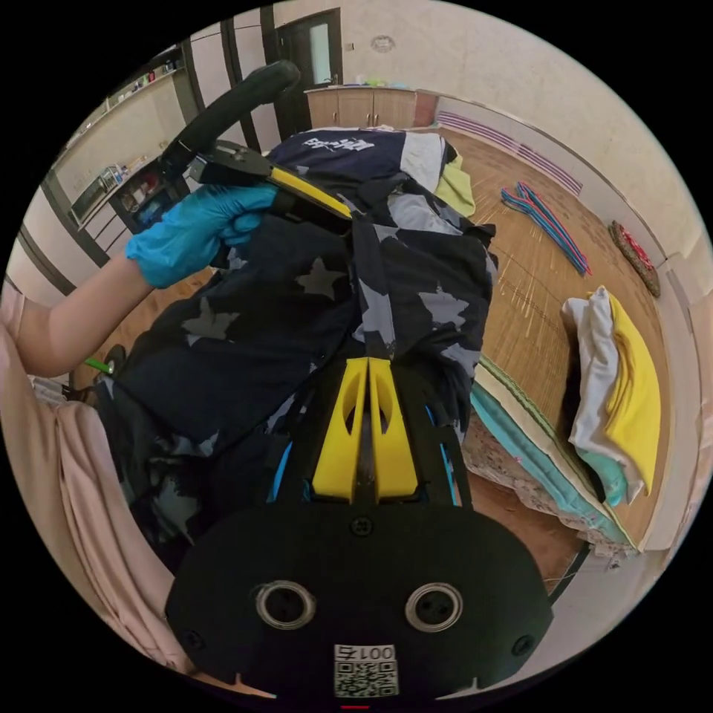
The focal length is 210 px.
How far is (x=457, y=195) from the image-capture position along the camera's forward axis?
0.371m

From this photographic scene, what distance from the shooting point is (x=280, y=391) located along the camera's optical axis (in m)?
0.223

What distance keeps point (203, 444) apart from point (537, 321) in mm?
514

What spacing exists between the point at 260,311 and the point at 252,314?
1.1cm

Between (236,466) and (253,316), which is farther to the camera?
(253,316)

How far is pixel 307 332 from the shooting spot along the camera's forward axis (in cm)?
24.9

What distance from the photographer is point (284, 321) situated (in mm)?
248

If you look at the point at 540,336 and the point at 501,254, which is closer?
the point at 540,336

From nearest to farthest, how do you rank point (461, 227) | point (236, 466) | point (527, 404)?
point (236, 466) → point (527, 404) → point (461, 227)

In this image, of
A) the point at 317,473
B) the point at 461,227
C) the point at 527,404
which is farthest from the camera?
the point at 461,227

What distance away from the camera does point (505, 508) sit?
0.584 m

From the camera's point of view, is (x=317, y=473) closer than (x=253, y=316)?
Yes

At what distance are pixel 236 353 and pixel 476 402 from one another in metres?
0.303

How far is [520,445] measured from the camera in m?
0.233

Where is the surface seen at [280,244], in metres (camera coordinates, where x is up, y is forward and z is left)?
(0.186, 0.285, 0.125)

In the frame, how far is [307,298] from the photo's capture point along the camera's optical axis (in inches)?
10.23

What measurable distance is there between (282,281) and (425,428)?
269mm

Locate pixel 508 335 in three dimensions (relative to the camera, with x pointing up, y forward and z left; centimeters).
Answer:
(4.1, 26.4, -22.5)

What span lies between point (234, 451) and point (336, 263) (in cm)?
26.6

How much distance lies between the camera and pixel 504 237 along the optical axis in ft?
1.164

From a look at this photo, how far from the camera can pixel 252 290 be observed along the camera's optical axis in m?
0.254

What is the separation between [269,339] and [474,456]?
46.8 cm

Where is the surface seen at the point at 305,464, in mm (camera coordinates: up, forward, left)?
(-34, 64, 18)
